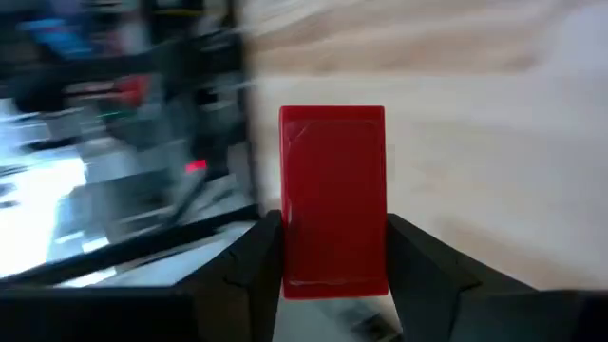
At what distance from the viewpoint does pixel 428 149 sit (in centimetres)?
31.5

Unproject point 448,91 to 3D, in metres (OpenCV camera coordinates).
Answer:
(0.133, -0.074, 0.283)

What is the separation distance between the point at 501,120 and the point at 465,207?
8.8 centimetres

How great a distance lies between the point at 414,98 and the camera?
316 millimetres

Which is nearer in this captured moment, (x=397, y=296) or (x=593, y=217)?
(x=397, y=296)

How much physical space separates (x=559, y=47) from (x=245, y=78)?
574mm

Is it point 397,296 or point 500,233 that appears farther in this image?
point 500,233

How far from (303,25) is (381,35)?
0.161 m

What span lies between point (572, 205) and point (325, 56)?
0.320m

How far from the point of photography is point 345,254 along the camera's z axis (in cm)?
9.9

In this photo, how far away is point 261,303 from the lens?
2.76 inches

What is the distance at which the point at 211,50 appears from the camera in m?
0.637

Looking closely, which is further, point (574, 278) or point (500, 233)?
point (500, 233)

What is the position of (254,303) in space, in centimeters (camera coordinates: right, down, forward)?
(-1.0, 2.7, 6.4)

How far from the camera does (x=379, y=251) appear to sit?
0.098 meters

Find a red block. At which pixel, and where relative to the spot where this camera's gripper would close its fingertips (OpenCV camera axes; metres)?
[332,199], offset (-0.002, -0.010, -0.010)

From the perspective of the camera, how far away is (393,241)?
9.1 centimetres

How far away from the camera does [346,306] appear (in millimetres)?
484
